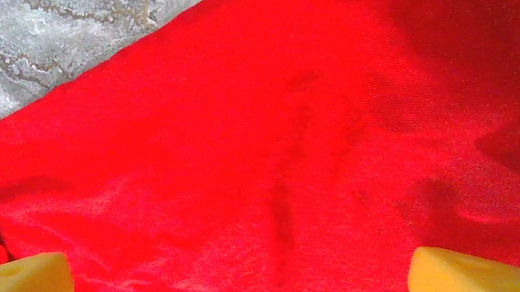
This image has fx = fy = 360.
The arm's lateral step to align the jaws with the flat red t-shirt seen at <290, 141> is 0.018 m to the right.
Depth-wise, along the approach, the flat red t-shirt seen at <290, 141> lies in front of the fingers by 0.042 m.
